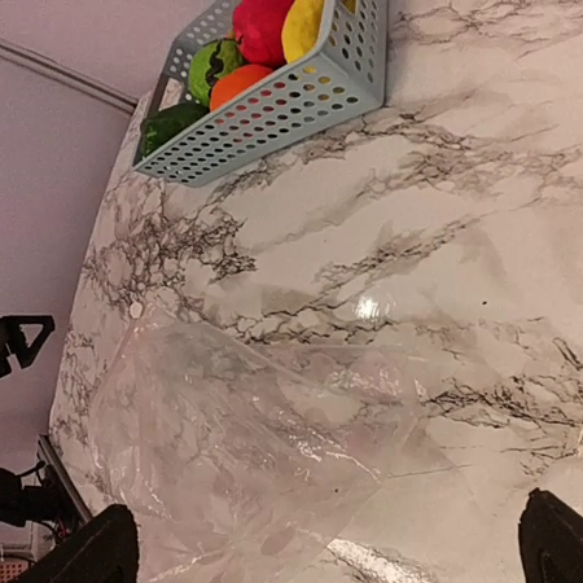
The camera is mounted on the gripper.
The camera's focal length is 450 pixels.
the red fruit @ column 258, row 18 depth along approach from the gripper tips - 349 millimeters
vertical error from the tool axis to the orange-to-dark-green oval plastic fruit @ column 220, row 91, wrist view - 103 millimeters up
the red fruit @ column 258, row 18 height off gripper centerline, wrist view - 169 millimeters up
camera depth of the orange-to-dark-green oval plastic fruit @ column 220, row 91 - 356 millimeters
